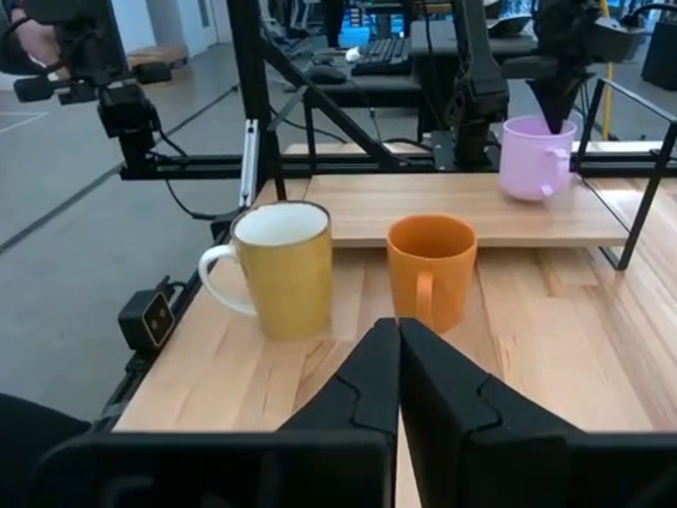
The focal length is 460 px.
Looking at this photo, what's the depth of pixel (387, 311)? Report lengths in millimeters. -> roughly 501 mm
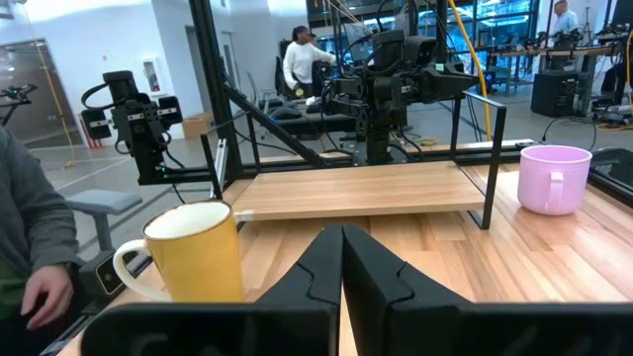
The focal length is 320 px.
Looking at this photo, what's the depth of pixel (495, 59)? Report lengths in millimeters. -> roughly 4741 mm
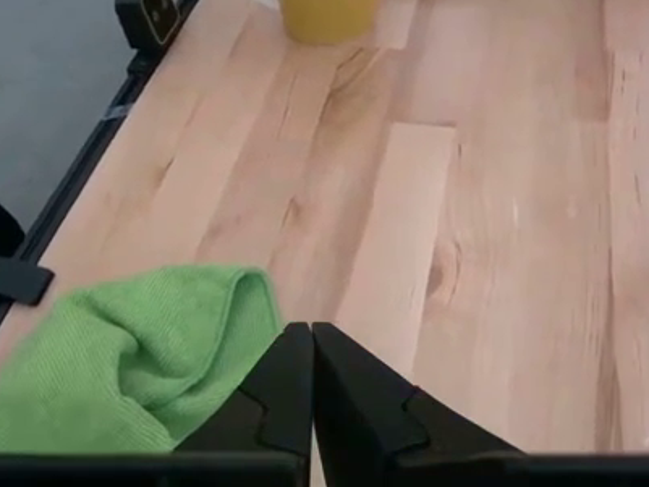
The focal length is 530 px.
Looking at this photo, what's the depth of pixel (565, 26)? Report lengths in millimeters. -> roughly 416 mm
